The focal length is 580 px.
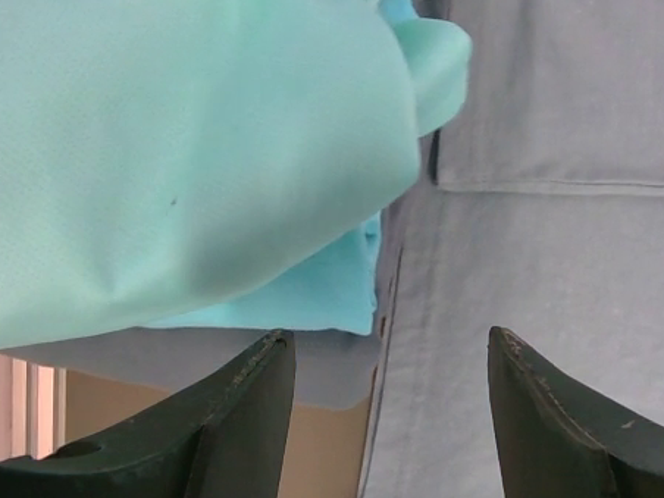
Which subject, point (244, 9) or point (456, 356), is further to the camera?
point (456, 356)

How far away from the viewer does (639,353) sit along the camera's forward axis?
0.272 m

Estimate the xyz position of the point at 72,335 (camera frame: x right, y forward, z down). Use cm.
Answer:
(-7.2, 16.5, 2.4)

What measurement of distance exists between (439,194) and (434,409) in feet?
0.365

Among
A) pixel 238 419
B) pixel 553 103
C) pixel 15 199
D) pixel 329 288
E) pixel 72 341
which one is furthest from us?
pixel 553 103

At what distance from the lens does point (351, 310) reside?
0.192m

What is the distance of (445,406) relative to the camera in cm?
29.3

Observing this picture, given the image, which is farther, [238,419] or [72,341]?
[72,341]

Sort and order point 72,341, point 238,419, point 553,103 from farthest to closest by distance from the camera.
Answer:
1. point 553,103
2. point 72,341
3. point 238,419

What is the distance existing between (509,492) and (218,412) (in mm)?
65

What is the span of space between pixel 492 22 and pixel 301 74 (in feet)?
0.522

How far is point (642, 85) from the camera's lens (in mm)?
259

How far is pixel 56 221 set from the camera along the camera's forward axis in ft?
0.484

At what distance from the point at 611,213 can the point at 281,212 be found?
190 millimetres

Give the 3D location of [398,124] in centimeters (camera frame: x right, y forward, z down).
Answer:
(1.7, 14.4, -3.1)

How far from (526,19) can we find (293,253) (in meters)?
0.184

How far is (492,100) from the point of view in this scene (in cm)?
27.2

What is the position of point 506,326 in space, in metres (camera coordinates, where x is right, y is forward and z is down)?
(0.088, 0.283, 0.039)

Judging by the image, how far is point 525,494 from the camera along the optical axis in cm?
10.2

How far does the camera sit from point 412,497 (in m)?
0.301

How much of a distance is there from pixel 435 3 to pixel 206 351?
0.547 feet

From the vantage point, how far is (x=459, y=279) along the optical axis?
0.285 metres

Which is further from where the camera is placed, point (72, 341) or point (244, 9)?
point (72, 341)
